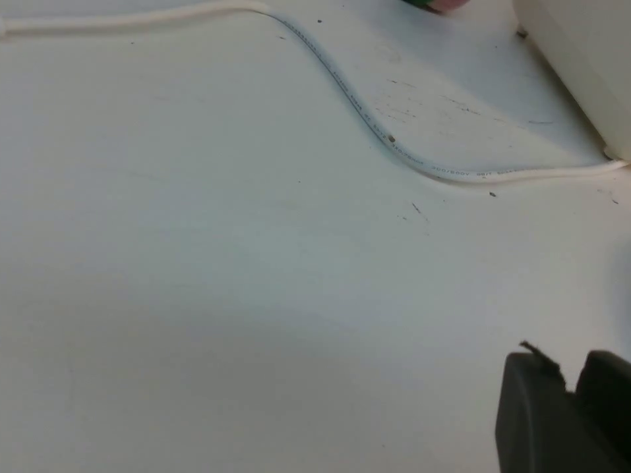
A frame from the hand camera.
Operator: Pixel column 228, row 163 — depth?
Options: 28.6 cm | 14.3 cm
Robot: 28.6 cm
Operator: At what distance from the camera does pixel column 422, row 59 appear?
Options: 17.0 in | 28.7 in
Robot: 17.0 in
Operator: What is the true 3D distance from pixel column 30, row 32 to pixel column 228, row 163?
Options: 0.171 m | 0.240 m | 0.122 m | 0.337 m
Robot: 0.122 m
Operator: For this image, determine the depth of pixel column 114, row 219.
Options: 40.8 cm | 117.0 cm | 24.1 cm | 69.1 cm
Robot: 24.1 cm
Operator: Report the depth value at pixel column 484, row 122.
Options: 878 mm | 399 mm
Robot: 399 mm
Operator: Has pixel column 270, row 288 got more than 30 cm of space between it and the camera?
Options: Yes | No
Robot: No
